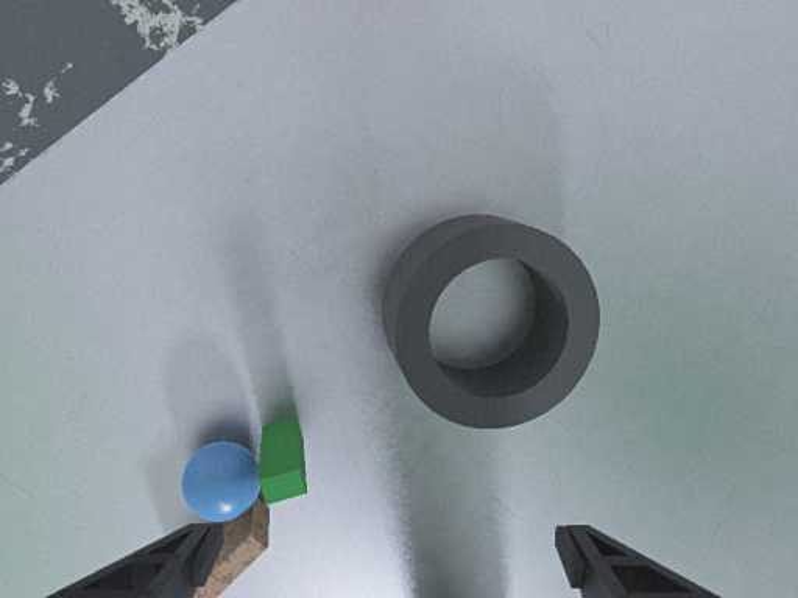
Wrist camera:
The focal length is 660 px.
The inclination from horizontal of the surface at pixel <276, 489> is 0°.
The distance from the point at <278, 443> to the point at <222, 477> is 3.4 cm.
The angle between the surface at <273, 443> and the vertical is 0°.
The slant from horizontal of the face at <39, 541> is 0°.
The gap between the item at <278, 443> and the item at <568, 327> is 6.7 cm.
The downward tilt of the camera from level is 74°.
